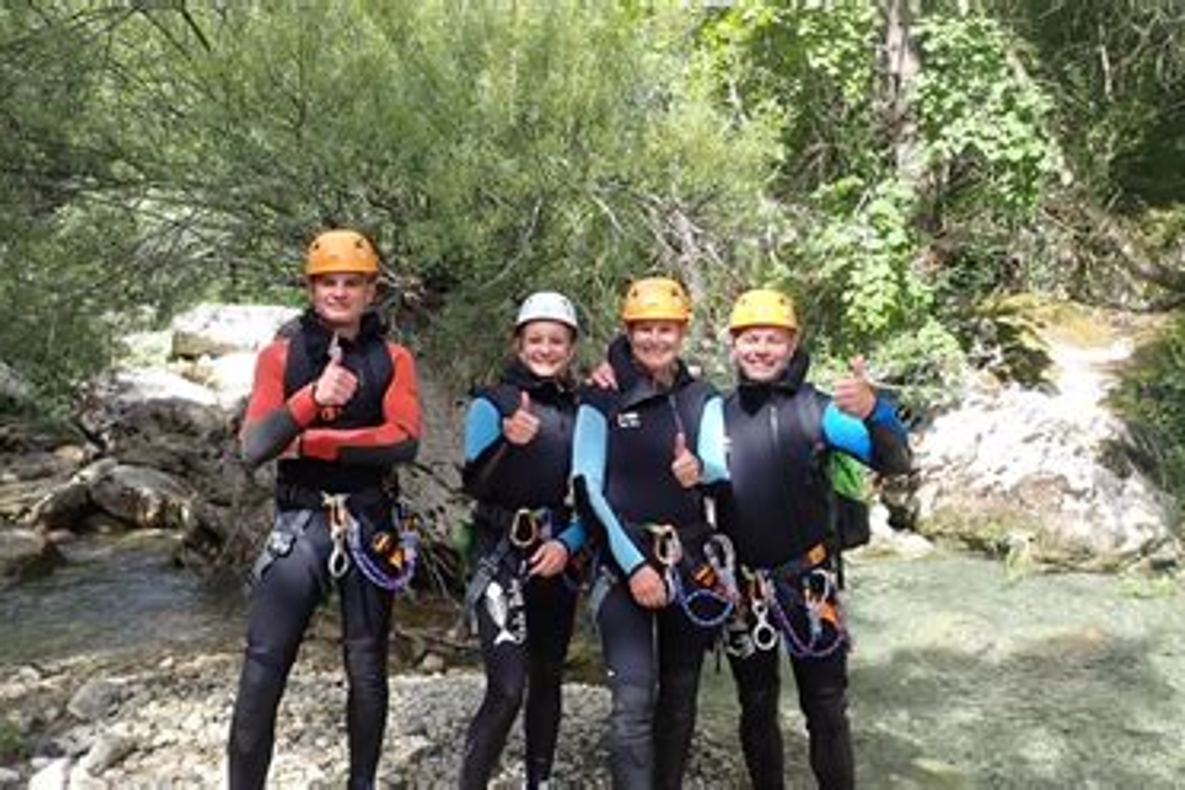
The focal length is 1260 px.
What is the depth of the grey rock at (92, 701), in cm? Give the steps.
Endpoints: (118, 679), (80, 720)
True size ≈ 27.7 cm
Apparent size = √((118 - 80)² + (720 - 679)²) = 56 px
Depth = focal length × true size / apparent size = 1260 × 27.7 / 56 = 623.2 cm
